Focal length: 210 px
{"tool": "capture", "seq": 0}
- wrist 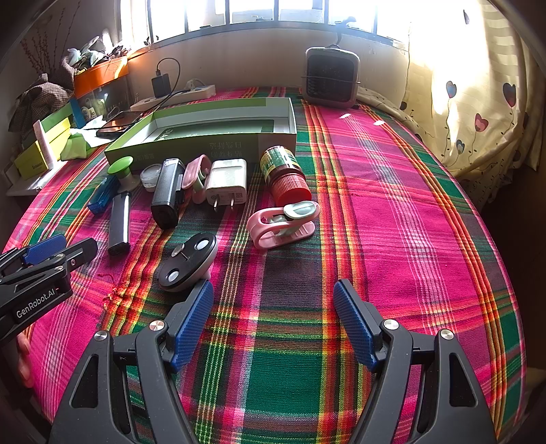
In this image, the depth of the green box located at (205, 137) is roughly 19.0 centimetres.
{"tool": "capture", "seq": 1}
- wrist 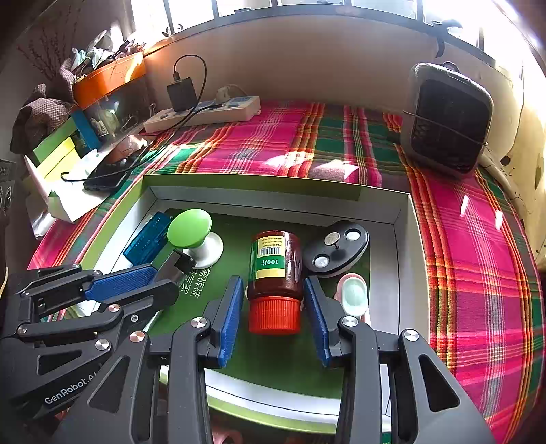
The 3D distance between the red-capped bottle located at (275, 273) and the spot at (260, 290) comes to 1.2 centimetres.
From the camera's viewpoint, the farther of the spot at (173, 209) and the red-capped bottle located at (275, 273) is the spot at (173, 209).
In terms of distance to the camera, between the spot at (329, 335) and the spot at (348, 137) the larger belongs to the spot at (348, 137).
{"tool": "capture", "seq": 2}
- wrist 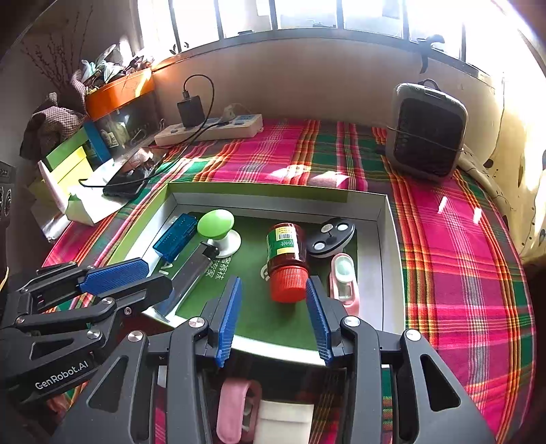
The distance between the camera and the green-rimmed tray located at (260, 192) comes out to 20.6 centimetres.
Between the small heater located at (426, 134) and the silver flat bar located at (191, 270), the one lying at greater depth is the small heater.
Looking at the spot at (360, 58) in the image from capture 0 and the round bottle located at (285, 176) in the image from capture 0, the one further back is the spot at (360, 58) in the image from capture 0.
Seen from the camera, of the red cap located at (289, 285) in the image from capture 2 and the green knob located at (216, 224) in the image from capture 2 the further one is the green knob.
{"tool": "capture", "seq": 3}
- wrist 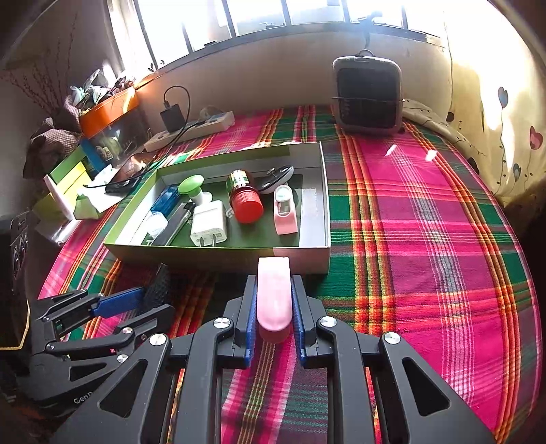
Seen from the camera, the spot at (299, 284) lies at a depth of 10.8 centimetres.
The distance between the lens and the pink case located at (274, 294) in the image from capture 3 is 10.3 centimetres.
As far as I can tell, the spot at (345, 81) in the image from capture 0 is 32.1 centimetres from the camera.
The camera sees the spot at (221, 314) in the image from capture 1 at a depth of 8.5 centimetres.
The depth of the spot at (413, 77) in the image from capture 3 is 31.2 centimetres.
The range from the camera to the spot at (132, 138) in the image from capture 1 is 31.0 centimetres.
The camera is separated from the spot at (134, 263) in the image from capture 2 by 13.3 centimetres.
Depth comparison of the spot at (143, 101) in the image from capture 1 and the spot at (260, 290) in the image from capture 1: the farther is the spot at (143, 101) in the image from capture 1.
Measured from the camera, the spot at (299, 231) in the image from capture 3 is 18.8 centimetres away.
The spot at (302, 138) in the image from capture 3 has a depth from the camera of 32.4 centimetres.
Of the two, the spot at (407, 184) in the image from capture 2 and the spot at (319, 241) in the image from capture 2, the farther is the spot at (407, 184) in the image from capture 2.
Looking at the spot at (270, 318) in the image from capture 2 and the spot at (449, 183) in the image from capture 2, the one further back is the spot at (449, 183) in the image from capture 2.
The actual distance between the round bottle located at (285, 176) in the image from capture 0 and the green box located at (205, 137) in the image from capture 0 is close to 10.1 centimetres.
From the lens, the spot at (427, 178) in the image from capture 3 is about 20.6 centimetres away.
